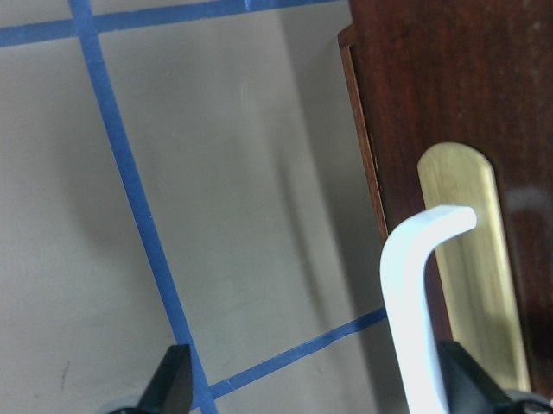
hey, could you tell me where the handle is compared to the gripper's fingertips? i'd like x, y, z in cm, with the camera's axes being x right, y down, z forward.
(3.2, -4.5, -2.5)
